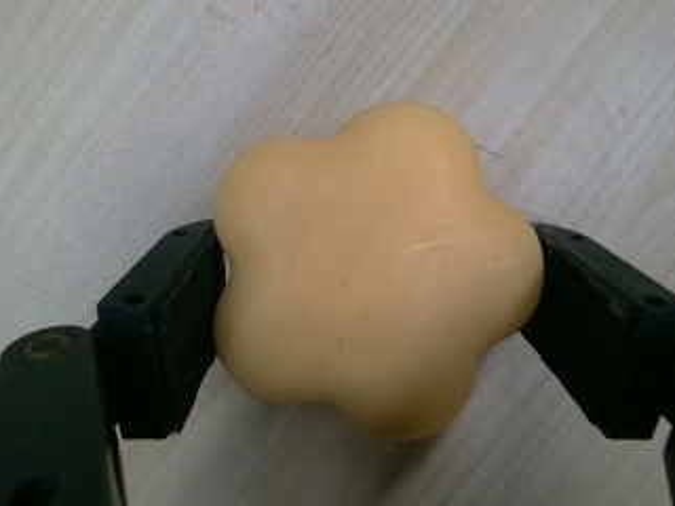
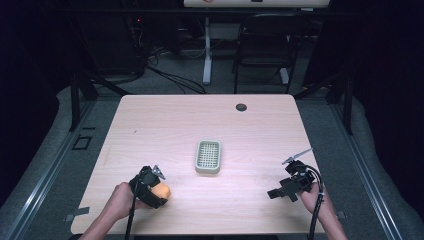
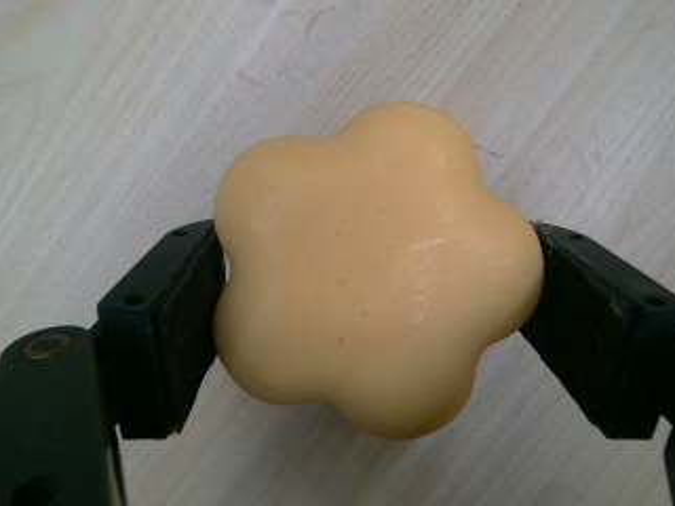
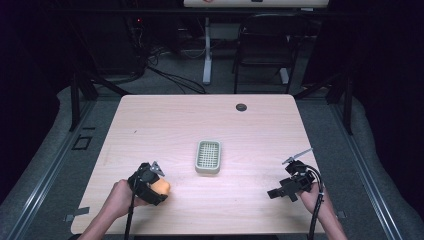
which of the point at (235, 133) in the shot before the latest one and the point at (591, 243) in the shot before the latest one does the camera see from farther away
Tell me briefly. The point at (235, 133) in the shot before the latest one, by depth.
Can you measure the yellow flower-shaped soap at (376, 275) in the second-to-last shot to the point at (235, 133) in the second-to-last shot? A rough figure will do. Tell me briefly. ~8 centimetres
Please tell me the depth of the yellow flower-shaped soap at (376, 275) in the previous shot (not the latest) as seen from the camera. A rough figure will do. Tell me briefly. Somewhere near 8 centimetres.
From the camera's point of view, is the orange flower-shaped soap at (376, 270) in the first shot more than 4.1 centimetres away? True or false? true
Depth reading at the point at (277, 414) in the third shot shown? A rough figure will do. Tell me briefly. The camera is 13 centimetres from the point at (277, 414) in the third shot shown.
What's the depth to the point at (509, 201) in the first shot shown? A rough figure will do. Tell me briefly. That's 12 centimetres.
